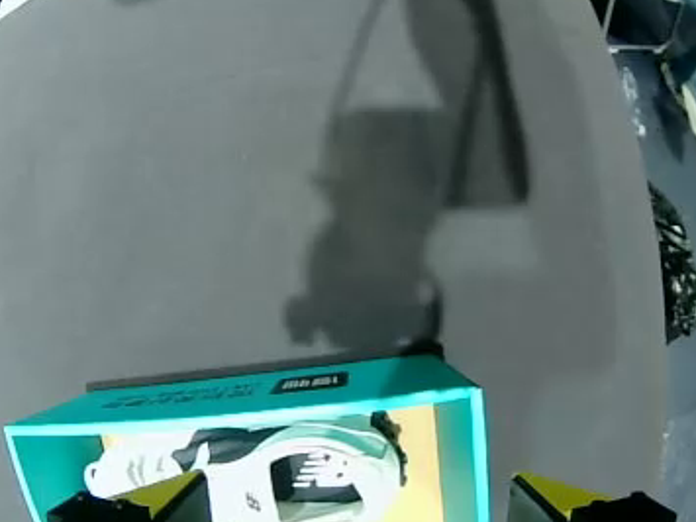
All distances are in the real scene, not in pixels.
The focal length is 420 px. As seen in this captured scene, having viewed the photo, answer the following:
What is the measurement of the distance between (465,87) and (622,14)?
1.611 metres

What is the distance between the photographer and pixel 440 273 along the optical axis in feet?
1.234

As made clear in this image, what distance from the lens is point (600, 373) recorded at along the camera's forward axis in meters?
0.365

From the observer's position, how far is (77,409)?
0.291m

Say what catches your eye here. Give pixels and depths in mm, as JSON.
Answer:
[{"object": "shoe", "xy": [267, 479], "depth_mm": 258}]

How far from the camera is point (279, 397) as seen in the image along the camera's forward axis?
10.63 inches

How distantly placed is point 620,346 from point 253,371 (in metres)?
0.380

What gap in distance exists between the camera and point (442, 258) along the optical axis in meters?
0.377

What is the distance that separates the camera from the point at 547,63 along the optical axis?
393mm

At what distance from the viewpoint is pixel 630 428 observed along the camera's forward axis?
0.359 m

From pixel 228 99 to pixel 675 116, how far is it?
1.673m

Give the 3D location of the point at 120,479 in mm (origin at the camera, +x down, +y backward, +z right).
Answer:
(182, -290, -207)

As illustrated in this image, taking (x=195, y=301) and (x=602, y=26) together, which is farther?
(x=602, y=26)

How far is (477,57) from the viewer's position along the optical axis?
0.394 meters

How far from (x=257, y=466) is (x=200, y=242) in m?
0.215

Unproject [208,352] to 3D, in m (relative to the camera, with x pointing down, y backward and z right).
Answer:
(0.083, -0.374, -0.134)
